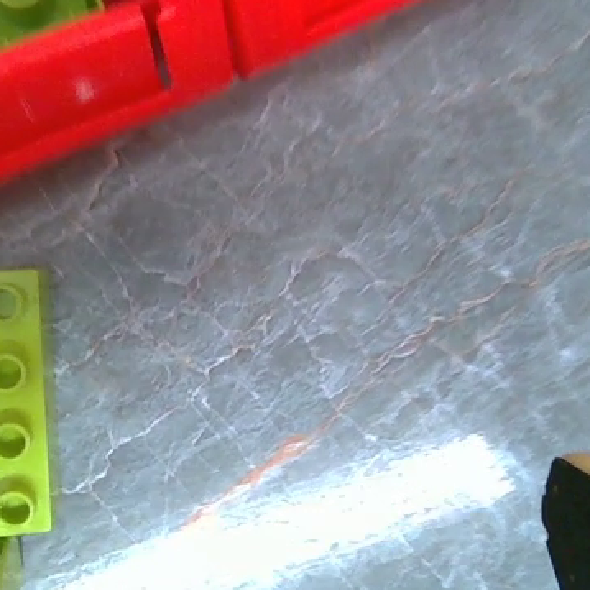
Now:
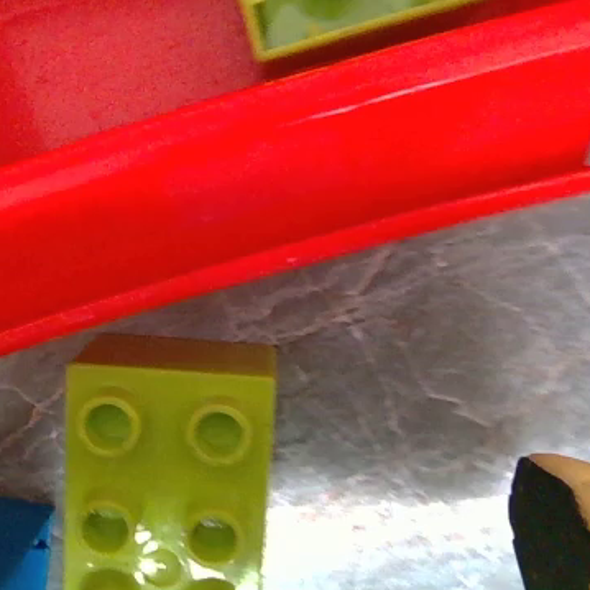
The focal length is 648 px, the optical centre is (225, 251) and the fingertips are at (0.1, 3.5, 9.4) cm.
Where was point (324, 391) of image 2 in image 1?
[76, 280]
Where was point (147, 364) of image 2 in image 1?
out of view
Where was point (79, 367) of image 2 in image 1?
out of view
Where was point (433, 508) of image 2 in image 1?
[162, 346]
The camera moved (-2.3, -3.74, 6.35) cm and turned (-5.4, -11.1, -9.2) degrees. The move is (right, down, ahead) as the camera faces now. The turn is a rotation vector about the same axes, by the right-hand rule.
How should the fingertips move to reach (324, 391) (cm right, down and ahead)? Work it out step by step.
Match in image 1: (76, 280)
Lens distortion: small
Without the rotation = (76, 280) rotated by (5.4, 11.1, 9.2) degrees = (206, 205)
Shift in y = 205 − 391 = -186 px
Pixels from centre = 205 − 251 = -46 px
Depth = (focal length × move down − pixels from centre × move ahead) ÷ shift = (648 × (-3.74) − (-46) × 6.35) ÷ (-186) = (-2423.52 − (-292.1)) ÷ (-186) = -2131.42 ÷ (-186) = 11.5 cm
Right of the camera = (x − centre x) × depth ÷ focal length = (324 − 225) × 11.5 ÷ 648 = 1.8 cm
Down from the camera = (y − centre y) × depth ÷ focal length = (391 − 251) × 11.5 ÷ 648 = 2.5 cm
From the fingertips = (right, down, depth) − fingertips = (1.8, 2.5, 11.5) − (0.1, 3.5, 9.4) = (1.7, -1.0, 2.1) cm
Between the fingers? no
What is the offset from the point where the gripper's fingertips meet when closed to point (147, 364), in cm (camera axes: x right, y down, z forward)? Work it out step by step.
Match in image 1: out of view, so can't triangulate
Depth by eye ≈ 10.1 cm
Right of the camera = (x − centre x) × depth ÷ focal length = (147 − 225) × 10.1 ÷ 648 = -1.2 cm
Down from the camera = (y − centre y) × depth ÷ focal length = (364 − 251) × 10.1 ÷ 648 = 1.8 cm
From the fingertips = (right, down, depth) − fingertips = (-1.2, 1.8, 10.1) − (0.1, 3.5, 9.4) = (-1.3, -1.7, 0.7) cm
Between the fingers? maybe
